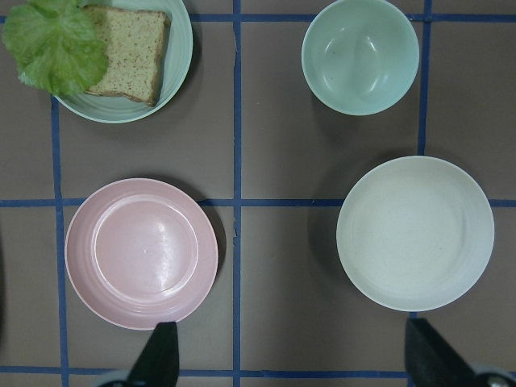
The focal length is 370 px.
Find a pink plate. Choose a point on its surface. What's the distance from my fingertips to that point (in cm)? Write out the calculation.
Where the fingertips would meet: pixel (289, 329), depth: about 16.0 cm
Pink plate: pixel (141, 253), depth: about 51.5 cm
Ahead = object depth - fingertip depth = 51.5 - 16.0 = 35.5 cm
Right of the fingertips: about -17.6 cm
Down from the fingertips: about 2.3 cm
Total distance = sqrt(ahead^2 + right^2 + down^2) = sqrt(35.5^2 + (-17.6)^2 + 2.3^2) = 39.7 cm
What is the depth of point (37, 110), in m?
0.503
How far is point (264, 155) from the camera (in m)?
0.502
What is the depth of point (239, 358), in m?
0.526
